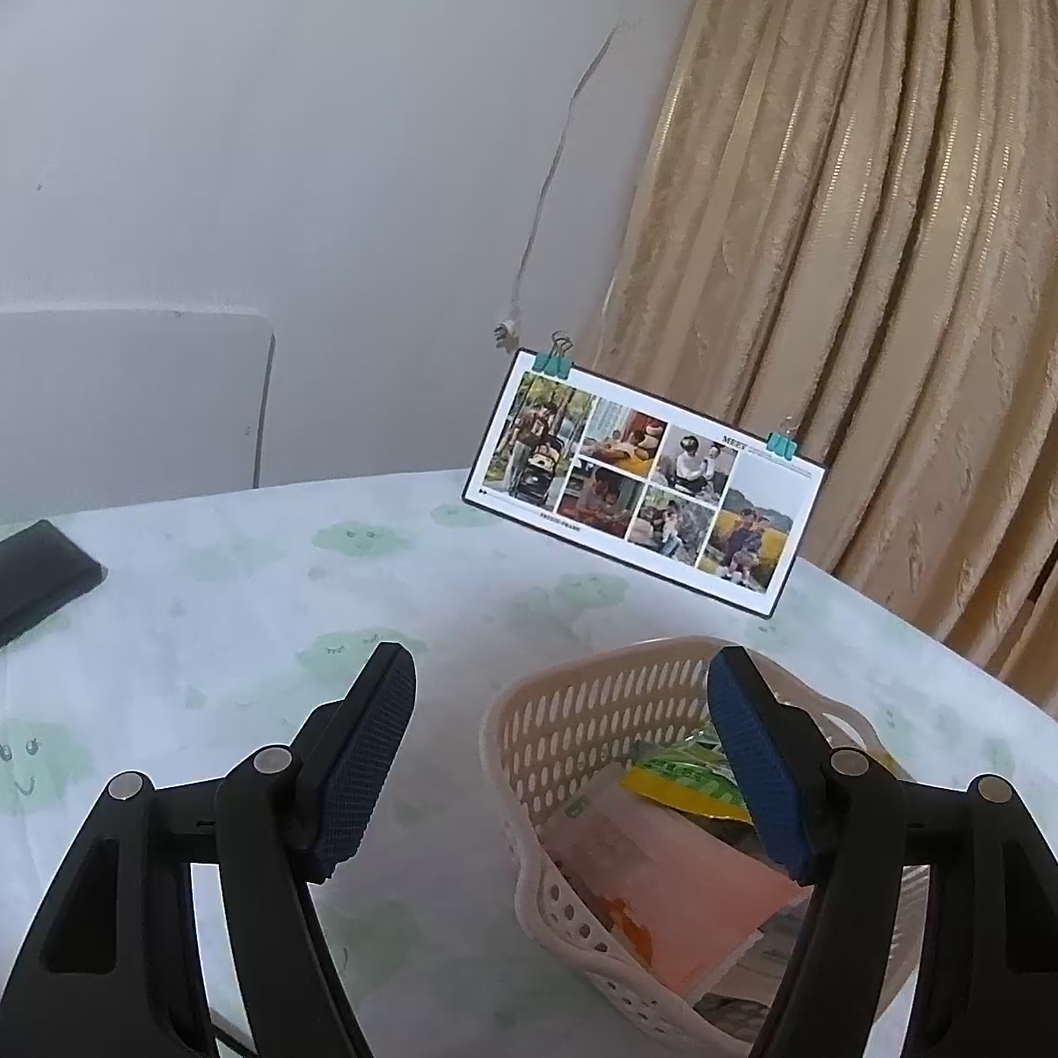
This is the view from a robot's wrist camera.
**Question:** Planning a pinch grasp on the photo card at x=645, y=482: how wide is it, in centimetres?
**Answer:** 14.0 centimetres

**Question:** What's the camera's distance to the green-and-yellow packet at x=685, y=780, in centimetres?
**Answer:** 16.7 centimetres

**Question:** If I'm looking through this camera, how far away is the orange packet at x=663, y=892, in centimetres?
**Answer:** 12.4 centimetres

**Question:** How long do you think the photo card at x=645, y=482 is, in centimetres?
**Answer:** 28.7 centimetres

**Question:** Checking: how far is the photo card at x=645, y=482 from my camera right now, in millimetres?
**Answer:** 452 millimetres

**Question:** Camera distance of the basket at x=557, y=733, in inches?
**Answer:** 7.5 inches

